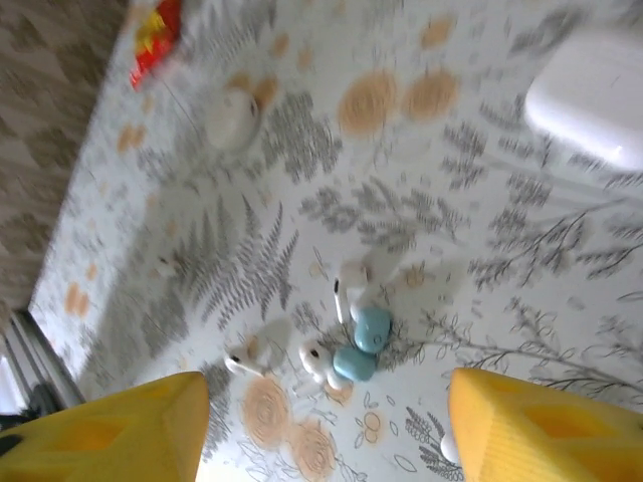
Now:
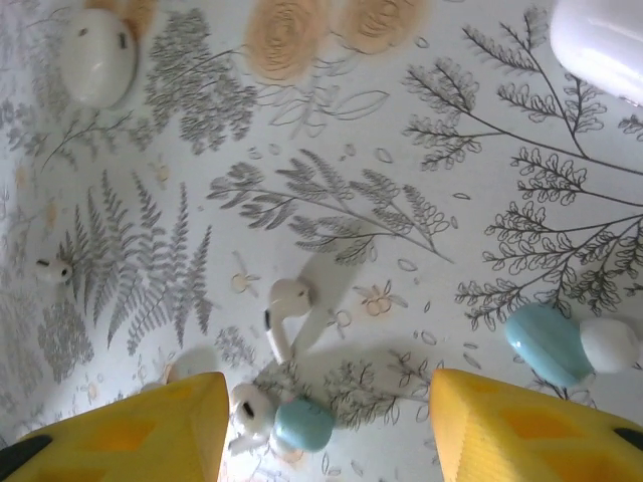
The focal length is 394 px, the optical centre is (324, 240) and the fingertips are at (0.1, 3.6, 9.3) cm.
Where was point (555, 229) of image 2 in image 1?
[532, 223]
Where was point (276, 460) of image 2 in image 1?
[329, 400]
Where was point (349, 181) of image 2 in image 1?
[400, 197]
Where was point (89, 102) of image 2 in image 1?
[222, 148]
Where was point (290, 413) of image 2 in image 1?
[346, 354]
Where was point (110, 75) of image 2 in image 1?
[239, 132]
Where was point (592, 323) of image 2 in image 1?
[554, 281]
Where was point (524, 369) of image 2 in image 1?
[511, 316]
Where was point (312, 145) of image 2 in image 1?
[378, 175]
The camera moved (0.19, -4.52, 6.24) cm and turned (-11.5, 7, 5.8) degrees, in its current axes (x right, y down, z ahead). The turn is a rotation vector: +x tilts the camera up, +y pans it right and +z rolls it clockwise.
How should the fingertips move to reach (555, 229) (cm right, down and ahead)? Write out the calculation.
Same point in image 1: (532, 223)
Lens distortion: small
Corrected for the turn = (532, 223) rotated by (11.5, -7, -5.8) degrees = (473, 127)
Parallax in y = 127 - 229 = -102 px
Pixels from centre = 127 - 240 = -113 px
Depth = (focal length * move down - pixels from centre * move ahead) / parallax = (394 * (-4.52) - (-113) * 6.24) / (-102) = (-1780.88 - (-705.12)) / (-102) = -1075.76 / (-102) = 10.5 cm
Right of the camera = (x - centre x) * depth / focal length = (555 - 324) * 10.5 / 394 = 6.2 cm
Down from the camera = (y - centre y) * depth / focal length = (229 - 240) * 10.5 / 394 = -0.3 cm
From the fingertips = (right, down, depth) - fingertips = (6.2, -0.3, 10.5) - (0.1, 3.6, 9.3) = (6.1, -3.9, 1.2) cm
If I closed now, would that point be between the fingertips? no
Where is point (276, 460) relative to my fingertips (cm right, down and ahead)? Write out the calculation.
Same point in image 1: (329, 400)
Lens distortion: small
Corrected for the turn = (329, 400) rotated by (11.5, -7, -5.8) degrees = (293, 315)
Parallax in y = 315 - 460 = -145 px
Pixels from centre = 315 - 240 = 75 px
Depth = (focal length * move down - pixels from centre * move ahead) / parallax = (394 * (-4.52) - 75 * 6.24) / (-145) = (-1780.88 - 468) / (-145) = -2248.88 / (-145) = 15.5 cm
Right of the camera = (x - centre x) * depth / focal length = (276 - 324) * 15.5 / 394 = -1.9 cm
Down from the camera = (y - centre y) * depth / focal length = (460 - 240) * 15.5 / 394 = 8.7 cm
From the fingertips = (right, down, depth) - fingertips = (-1.9, 8.7, 15.5) - (0.1, 3.6, 9.3) = (-2.0, 5.1, 6.2) cm
If I closed now, would that point be between the fingertips? no
